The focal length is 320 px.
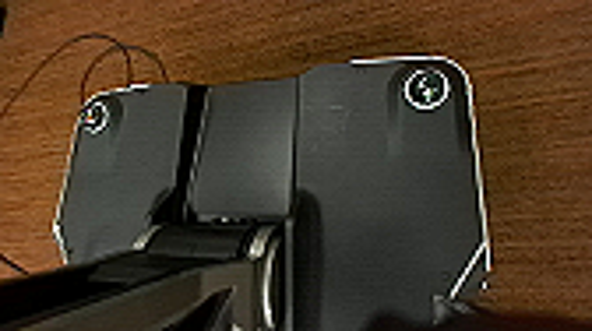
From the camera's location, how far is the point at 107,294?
19.4 centimetres

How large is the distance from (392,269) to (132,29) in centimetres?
89.9

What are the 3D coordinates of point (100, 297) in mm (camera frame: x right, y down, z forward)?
(-115, 78, 187)

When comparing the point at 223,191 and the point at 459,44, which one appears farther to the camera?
the point at 459,44

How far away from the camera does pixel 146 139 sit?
52.8 cm

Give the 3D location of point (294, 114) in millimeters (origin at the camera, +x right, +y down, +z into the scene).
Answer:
(-2, -81, 507)

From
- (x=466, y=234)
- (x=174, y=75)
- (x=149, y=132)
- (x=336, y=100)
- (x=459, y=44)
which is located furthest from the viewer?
(x=174, y=75)

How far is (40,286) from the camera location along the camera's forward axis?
23.7 cm

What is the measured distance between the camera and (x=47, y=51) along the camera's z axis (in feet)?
3.175

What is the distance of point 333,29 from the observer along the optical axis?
2.329 feet

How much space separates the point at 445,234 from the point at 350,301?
13.9 centimetres

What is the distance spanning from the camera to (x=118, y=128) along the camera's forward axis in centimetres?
54.9

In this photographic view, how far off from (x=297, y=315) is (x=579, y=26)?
70.3 cm

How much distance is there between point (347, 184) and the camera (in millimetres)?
417

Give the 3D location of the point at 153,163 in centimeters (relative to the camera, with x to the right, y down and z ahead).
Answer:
(-22.8, -0.2, 51.2)

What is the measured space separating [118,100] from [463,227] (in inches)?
22.71

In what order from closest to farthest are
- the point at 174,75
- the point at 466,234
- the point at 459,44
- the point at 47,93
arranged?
the point at 466,234 < the point at 459,44 < the point at 174,75 < the point at 47,93

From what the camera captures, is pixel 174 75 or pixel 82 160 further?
pixel 174 75

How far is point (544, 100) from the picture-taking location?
1.900ft

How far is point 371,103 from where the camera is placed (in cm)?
43.5

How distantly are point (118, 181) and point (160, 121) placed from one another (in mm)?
121

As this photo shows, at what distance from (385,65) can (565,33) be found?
412 millimetres

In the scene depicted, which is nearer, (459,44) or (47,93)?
(459,44)
